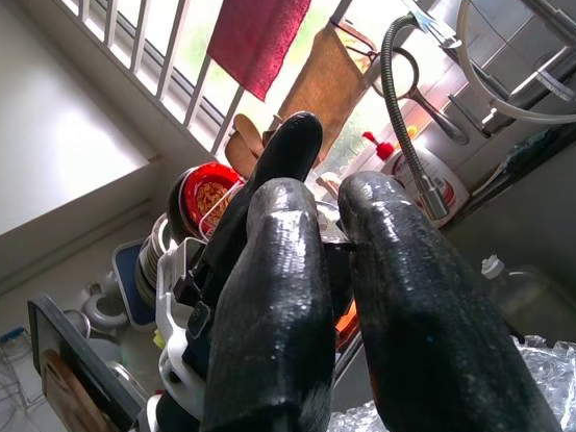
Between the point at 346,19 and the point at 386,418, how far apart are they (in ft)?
2.262

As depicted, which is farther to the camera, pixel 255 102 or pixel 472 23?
pixel 255 102

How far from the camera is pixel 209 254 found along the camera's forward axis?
17.4 cm

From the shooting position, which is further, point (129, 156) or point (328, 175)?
point (129, 156)

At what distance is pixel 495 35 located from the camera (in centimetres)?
52.5

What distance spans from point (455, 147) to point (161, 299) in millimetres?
542

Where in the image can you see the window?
(155, 57)

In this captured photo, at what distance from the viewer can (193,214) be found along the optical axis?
2.705 ft

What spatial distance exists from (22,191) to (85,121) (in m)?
0.240

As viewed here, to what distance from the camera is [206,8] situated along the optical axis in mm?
849

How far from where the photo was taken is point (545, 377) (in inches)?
5.64

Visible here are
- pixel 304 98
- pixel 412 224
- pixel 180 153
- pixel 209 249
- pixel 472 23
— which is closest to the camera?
pixel 412 224

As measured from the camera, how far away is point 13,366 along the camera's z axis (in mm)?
995

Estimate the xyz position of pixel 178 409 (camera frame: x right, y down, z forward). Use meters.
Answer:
(-0.047, 0.082, 0.174)

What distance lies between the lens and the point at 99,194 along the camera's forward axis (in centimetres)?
99.2

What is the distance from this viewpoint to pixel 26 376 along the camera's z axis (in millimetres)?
997

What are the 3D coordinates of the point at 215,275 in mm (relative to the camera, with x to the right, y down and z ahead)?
(-30, 24, 169)

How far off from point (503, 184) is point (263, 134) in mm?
440
